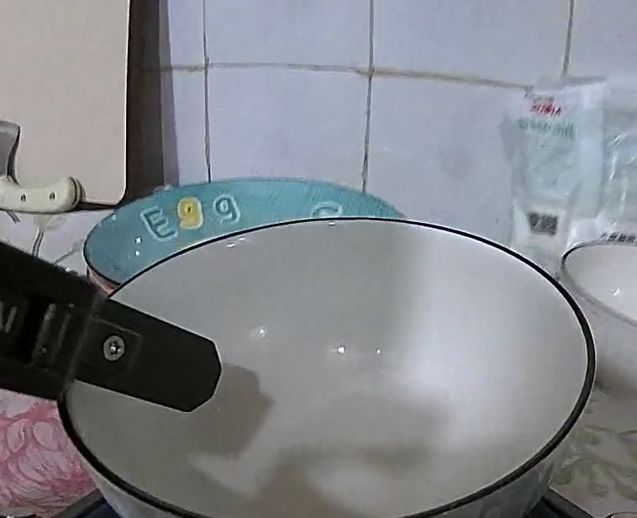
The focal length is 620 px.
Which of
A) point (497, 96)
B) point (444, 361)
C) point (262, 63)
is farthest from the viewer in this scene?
point (262, 63)

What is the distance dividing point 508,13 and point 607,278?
211 mm

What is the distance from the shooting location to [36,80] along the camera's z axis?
1.827 ft

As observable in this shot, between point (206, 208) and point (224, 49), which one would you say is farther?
point (224, 49)

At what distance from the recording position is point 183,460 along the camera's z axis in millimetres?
139

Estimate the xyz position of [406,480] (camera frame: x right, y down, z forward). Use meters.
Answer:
(0.021, 0.053, 0.143)

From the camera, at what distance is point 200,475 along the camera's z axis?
0.453 ft

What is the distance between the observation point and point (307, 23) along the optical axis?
1.598 feet

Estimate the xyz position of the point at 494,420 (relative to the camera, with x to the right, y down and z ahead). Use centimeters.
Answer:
(4.2, 3.8, 14.2)

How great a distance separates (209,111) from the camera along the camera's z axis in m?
0.553

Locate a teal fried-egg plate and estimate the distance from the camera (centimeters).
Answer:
[194, 218], 44.8 centimeters

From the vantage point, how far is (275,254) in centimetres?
17.3

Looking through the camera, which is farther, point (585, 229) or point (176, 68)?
point (176, 68)

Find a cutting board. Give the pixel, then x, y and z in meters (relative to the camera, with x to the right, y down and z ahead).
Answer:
[50, 11], at (-0.254, -0.246, 0.532)

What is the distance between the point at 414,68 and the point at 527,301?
36.1 centimetres

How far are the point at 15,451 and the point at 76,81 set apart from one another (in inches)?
15.18

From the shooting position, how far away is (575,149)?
0.404 m

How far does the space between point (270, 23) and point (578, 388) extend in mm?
457

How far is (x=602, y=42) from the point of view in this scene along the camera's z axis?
15.80 inches
